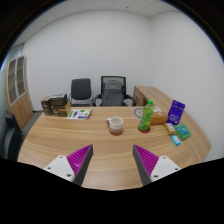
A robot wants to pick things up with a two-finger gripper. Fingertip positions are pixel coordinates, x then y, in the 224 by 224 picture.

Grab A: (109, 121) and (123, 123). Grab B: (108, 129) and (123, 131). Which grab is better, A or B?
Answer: A

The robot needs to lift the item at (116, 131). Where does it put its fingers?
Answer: [[108, 124], [124, 125]]

